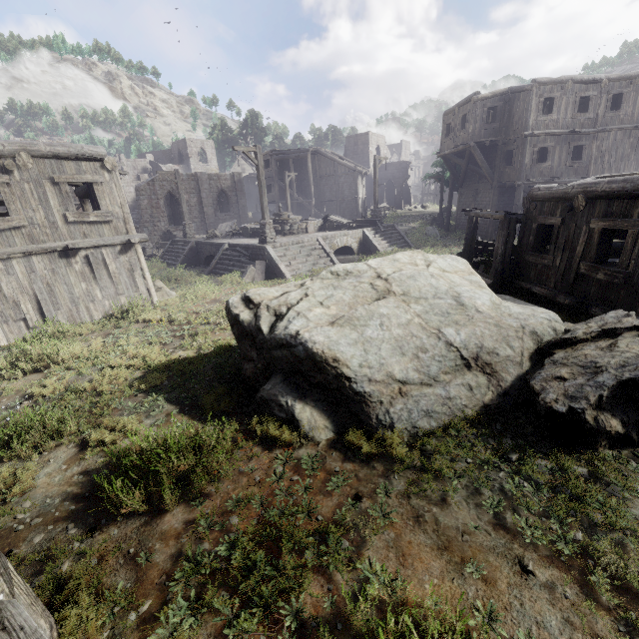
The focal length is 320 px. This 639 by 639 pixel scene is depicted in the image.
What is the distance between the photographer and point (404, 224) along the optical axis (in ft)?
121

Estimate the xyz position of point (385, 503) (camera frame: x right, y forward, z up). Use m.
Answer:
(0.80, 3.85, -2.22)

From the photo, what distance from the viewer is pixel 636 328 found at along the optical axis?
5.23 m

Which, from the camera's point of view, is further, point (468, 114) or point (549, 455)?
point (468, 114)

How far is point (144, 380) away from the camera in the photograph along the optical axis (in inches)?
277

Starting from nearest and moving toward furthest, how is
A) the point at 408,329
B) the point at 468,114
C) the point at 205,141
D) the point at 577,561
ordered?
the point at 577,561 < the point at 408,329 < the point at 468,114 < the point at 205,141

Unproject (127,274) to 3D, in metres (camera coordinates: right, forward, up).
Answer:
(-7.20, 11.98, 1.70)

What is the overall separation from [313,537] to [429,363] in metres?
3.19

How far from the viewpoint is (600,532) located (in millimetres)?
3420

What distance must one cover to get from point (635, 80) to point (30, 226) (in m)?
32.1

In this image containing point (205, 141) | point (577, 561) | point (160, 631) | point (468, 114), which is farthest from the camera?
point (205, 141)

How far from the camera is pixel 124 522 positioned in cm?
390

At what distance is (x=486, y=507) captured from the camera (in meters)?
3.74

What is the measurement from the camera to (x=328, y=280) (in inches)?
270

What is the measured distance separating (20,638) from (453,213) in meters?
50.7

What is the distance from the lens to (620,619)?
273cm

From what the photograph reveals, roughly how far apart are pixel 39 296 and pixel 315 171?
3516 centimetres

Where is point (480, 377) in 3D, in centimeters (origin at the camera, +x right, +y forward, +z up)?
(276, 546, -100)

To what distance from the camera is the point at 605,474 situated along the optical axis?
4051 mm

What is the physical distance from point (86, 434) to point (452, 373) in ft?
21.0

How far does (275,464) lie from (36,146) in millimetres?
11909

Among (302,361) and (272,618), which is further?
(302,361)

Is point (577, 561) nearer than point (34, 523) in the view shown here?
Yes
